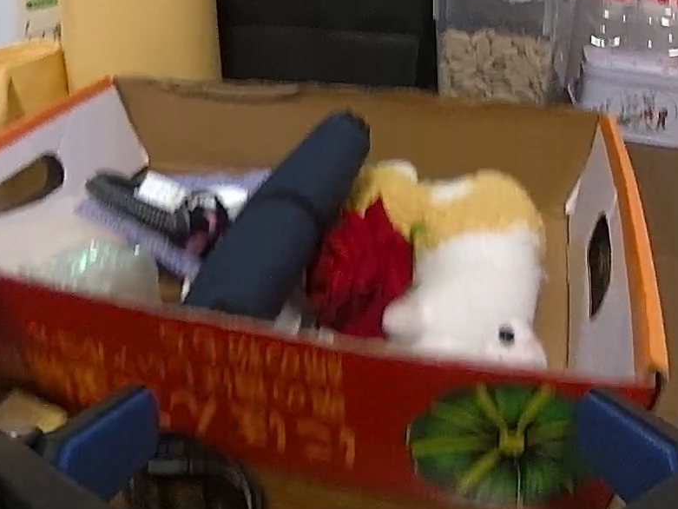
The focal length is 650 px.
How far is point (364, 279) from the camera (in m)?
0.23
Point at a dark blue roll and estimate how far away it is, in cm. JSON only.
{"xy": [255, 267], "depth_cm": 21.5}
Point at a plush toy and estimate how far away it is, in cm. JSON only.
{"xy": [477, 228], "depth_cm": 26.4}
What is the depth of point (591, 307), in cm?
25.5
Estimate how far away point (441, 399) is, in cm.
17.6
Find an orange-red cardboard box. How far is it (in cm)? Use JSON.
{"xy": [371, 416], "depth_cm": 18.6}
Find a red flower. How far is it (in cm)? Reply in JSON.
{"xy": [361, 271], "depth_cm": 23.2}
